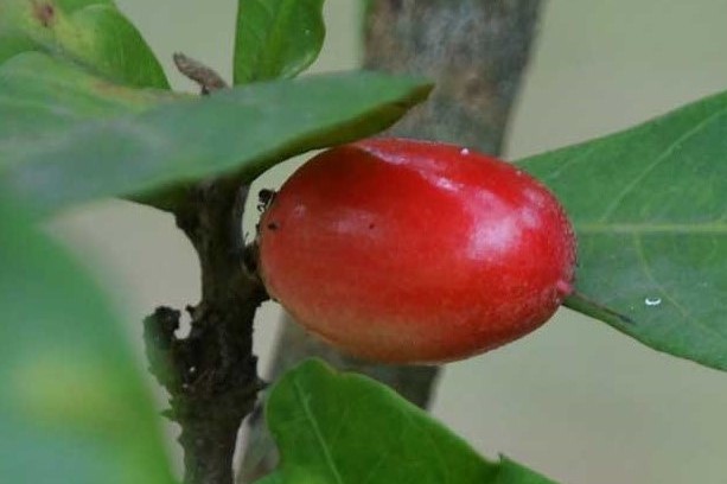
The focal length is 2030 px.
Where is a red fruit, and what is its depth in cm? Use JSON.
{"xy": [415, 250], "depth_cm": 14.0}
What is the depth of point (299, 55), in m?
0.168
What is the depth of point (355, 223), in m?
0.141
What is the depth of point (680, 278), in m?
0.173
